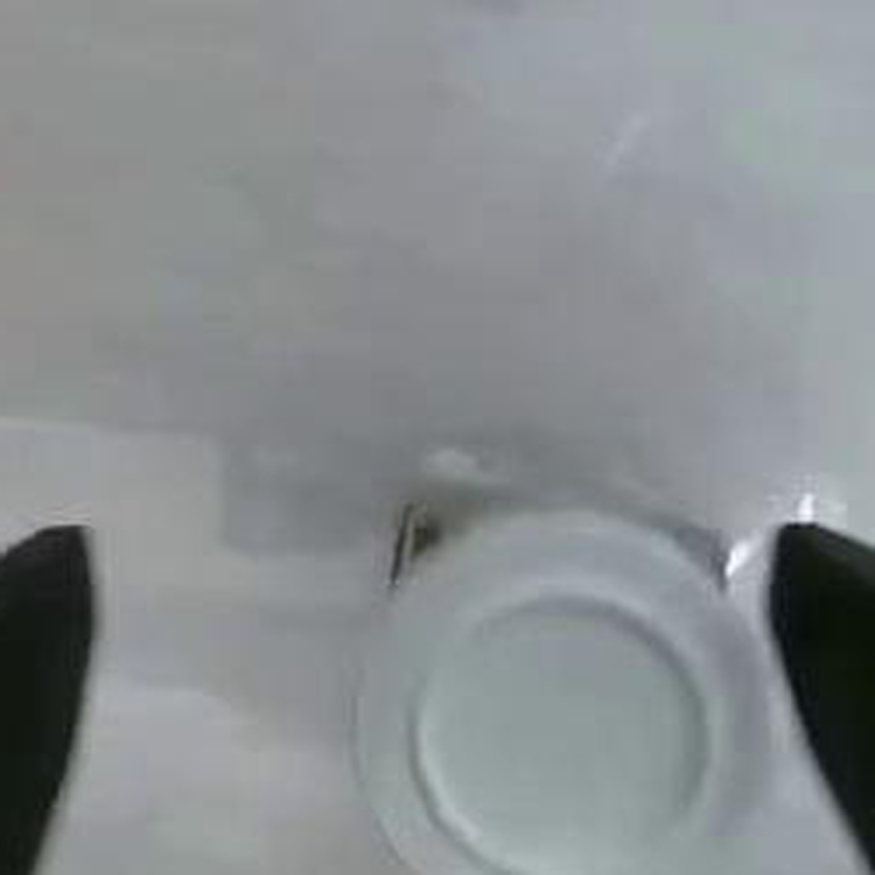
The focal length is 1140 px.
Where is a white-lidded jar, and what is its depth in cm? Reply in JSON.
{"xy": [558, 743], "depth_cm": 12.7}
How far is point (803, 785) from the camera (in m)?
0.22
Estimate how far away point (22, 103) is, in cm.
23.7
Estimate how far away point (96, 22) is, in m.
0.23
